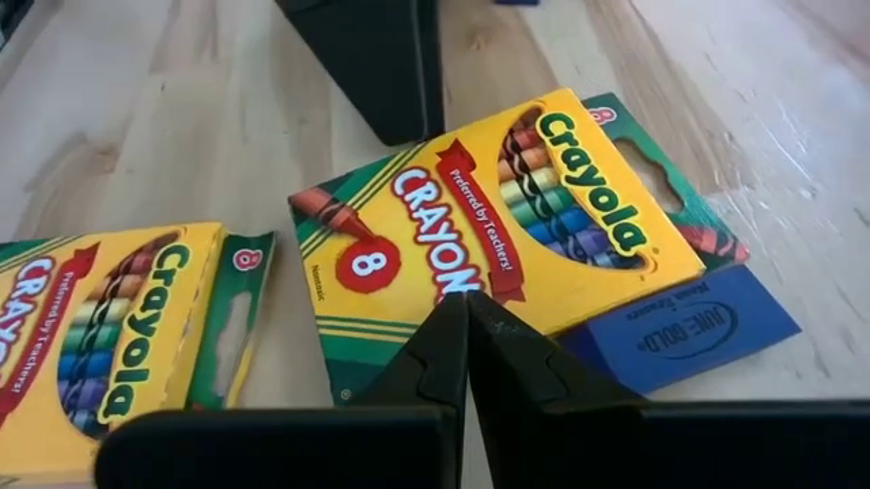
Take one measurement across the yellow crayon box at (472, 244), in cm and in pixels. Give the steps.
Real span ≈ 9.5 cm
Opposite edges: (314, 306), (639, 180)
Span in pixels = sqrt((639 - 314)^2 + (306 - 180)^2) = 349 px
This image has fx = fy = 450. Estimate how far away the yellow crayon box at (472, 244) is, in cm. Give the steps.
Distance from the camera = focal length * real span / span in pixels = 450 * 9.5 / 349 = 12.2 cm
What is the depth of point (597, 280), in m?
0.11
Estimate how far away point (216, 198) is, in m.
0.15
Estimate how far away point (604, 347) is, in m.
0.10
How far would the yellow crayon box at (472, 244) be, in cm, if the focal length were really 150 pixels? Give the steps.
Distance from the camera = focal length * real span / span in pixels = 150 * 9.5 / 349 = 4.1 cm
